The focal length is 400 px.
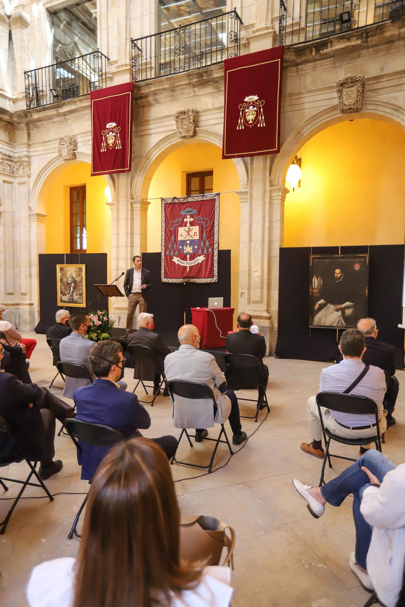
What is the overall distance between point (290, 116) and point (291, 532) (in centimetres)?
763

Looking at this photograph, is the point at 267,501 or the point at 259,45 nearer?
the point at 267,501

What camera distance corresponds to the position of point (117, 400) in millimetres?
2514

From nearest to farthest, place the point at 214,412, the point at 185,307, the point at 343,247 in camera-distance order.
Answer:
1. the point at 214,412
2. the point at 343,247
3. the point at 185,307

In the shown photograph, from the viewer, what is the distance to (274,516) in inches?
107

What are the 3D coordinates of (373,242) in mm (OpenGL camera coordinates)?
(4085, 1459, -9477)

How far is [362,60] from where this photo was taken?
723cm

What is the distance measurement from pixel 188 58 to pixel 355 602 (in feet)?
38.5

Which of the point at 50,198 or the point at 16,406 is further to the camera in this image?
the point at 50,198

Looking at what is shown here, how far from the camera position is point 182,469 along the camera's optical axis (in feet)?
11.1

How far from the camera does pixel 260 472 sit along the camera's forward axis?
10.9 feet

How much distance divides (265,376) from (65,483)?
2490mm

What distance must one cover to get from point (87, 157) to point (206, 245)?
14.0 ft

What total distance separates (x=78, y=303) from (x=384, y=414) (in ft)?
29.8

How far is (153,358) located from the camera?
4.96m

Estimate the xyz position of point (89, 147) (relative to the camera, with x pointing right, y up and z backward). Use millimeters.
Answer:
(-2928, 4061, -10328)

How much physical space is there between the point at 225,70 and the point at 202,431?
715 centimetres

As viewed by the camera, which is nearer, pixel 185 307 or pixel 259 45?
pixel 259 45

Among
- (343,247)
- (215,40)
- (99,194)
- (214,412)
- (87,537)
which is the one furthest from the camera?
(99,194)

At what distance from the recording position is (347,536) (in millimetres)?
2518

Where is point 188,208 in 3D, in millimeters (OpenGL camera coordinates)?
(-317, 2195, -9219)

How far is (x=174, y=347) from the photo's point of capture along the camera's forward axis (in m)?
6.29

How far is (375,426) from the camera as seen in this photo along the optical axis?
3.07 m
